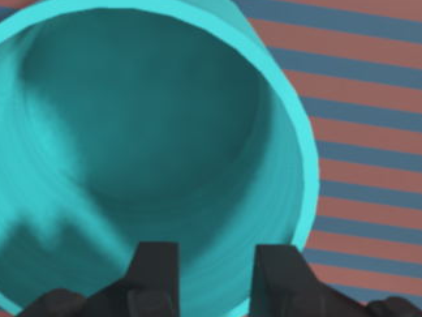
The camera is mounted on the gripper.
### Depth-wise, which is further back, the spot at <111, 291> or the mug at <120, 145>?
The mug at <120, 145>.

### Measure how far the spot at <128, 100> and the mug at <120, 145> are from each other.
About 1.7 cm.

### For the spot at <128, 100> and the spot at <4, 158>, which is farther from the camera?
The spot at <128, 100>.

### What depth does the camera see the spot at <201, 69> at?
About 18.5 cm.

